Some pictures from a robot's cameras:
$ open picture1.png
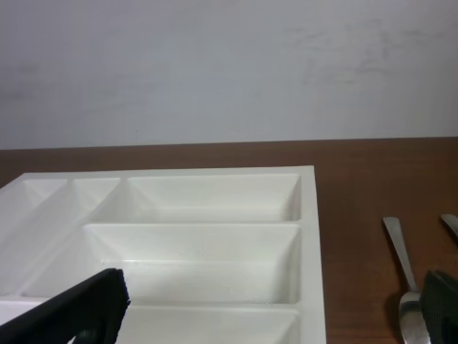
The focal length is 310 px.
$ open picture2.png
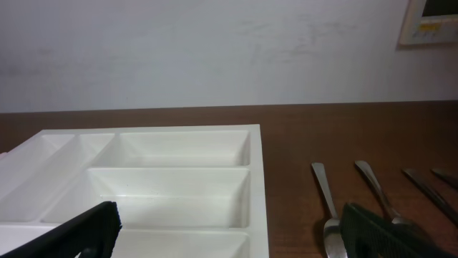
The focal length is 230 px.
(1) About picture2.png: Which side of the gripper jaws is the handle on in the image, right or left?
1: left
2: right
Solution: 2: right
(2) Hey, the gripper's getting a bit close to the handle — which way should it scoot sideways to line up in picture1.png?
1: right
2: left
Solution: 1: right
